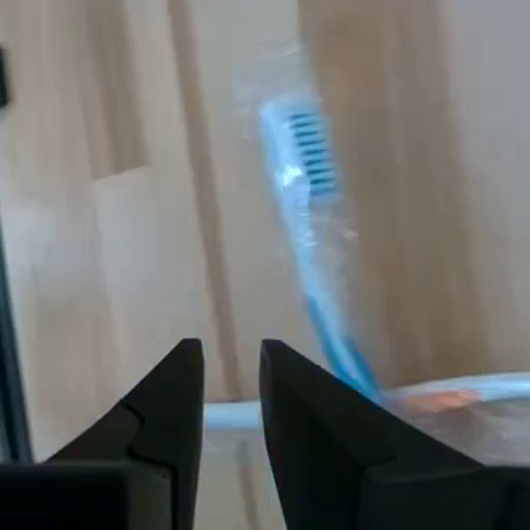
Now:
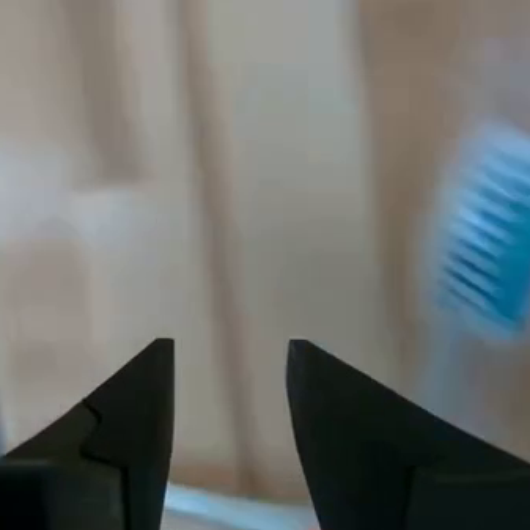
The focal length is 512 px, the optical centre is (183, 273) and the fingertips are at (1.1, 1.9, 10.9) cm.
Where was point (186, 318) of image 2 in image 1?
[187, 295]
